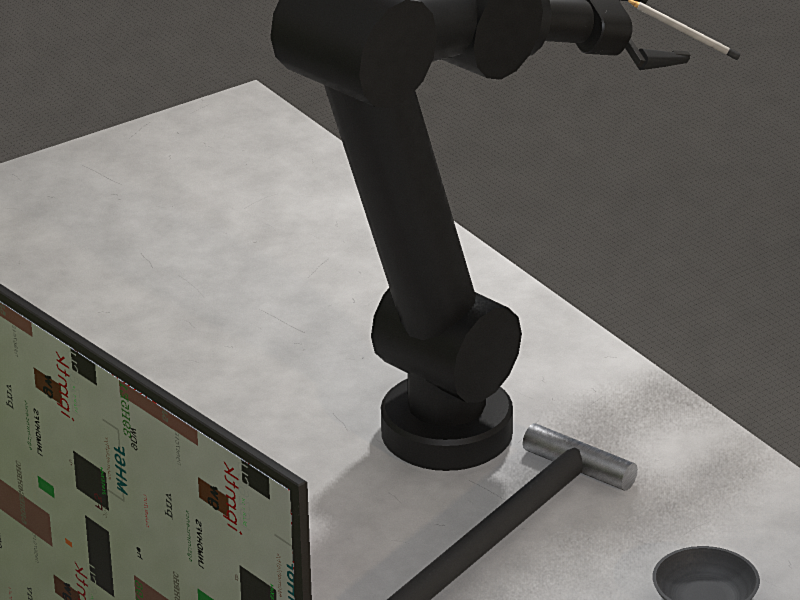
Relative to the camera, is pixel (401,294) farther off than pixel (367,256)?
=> No.
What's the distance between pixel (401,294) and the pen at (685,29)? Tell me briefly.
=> Approximately 0.41 metres.
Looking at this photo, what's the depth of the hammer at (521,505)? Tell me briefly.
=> Roughly 2.67 metres.
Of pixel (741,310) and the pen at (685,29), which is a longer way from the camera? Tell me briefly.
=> Pixel (741,310) is farther.
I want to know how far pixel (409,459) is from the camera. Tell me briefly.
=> About 2.76 metres.
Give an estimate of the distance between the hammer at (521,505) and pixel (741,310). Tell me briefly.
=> 2.12 metres or so.
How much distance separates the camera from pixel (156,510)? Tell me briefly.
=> Somewhere near 2.18 metres.
